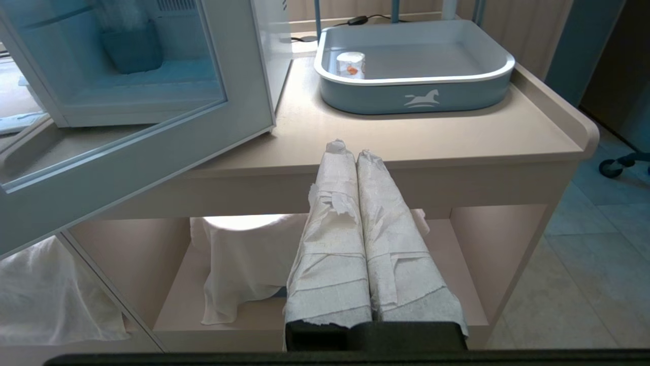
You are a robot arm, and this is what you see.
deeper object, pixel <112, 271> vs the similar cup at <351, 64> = pixel <112, 271>
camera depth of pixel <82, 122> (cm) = 55.5
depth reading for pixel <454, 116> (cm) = 53.2
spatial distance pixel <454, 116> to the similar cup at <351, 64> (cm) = 19.5
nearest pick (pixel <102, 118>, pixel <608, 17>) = pixel <102, 118>
